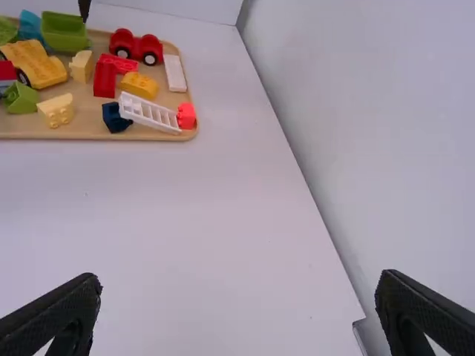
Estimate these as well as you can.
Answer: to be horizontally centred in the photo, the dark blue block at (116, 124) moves right.
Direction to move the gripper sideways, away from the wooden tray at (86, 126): right.
